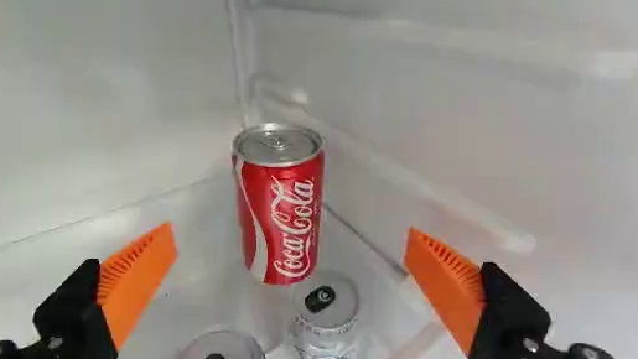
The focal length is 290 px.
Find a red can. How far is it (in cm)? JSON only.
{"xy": [278, 157], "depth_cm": 16.4}
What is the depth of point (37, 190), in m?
0.25
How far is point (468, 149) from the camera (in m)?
0.15
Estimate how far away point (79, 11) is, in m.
0.23
